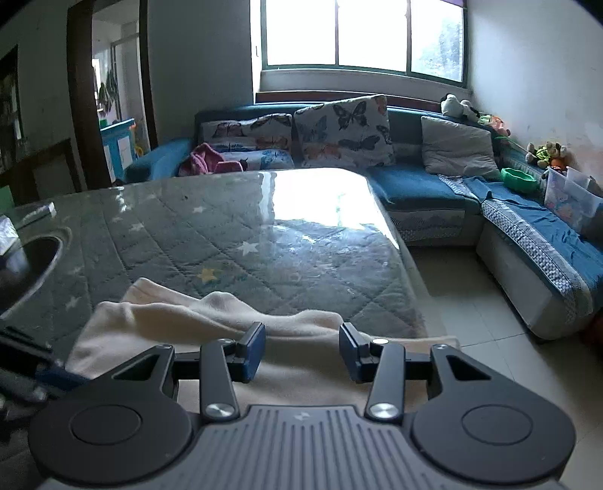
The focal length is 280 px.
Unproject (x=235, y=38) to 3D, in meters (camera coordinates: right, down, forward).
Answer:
(-0.464, -1.553, 1.477)

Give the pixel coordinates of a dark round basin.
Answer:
(26, 264)

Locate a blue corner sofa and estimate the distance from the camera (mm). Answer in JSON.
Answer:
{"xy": [422, 189], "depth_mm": 1367}

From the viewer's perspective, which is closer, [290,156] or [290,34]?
[290,156]

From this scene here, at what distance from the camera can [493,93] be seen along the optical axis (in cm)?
176.9

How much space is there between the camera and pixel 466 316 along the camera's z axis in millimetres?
1093

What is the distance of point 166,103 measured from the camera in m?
1.71

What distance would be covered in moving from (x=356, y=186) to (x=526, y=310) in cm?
111.4

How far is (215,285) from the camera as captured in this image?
26.2cm

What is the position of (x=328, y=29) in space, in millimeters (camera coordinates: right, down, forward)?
(252, -2178, 1985)

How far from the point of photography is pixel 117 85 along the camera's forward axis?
2.91 m

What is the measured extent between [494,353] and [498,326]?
0.554 feet

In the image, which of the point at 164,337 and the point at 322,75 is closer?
the point at 164,337

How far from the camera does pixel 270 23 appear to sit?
76.64 inches

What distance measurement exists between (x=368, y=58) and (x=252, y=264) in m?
2.78

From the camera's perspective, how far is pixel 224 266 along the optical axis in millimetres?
286

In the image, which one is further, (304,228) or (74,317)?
(304,228)

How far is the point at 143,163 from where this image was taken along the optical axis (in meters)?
1.22

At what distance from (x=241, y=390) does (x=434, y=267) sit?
4.749 feet

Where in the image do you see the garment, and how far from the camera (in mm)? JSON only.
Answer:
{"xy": [181, 324], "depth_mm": 181}
